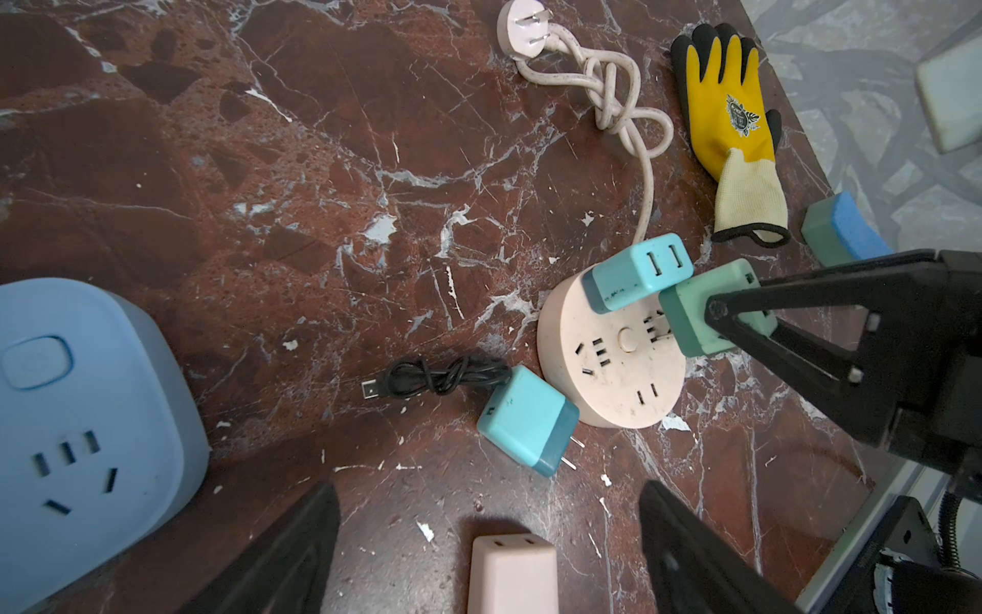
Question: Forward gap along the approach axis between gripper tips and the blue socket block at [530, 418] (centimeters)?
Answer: 7.8 cm

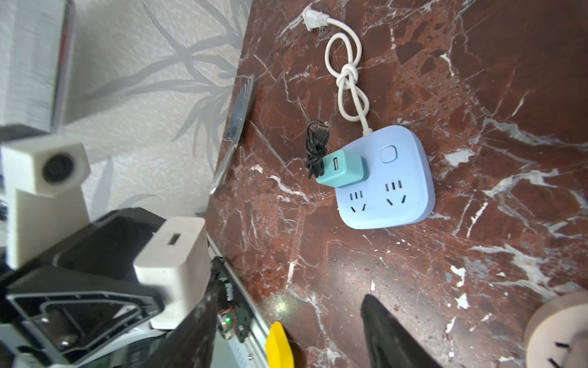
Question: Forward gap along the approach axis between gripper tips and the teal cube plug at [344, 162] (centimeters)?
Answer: 13.0 cm

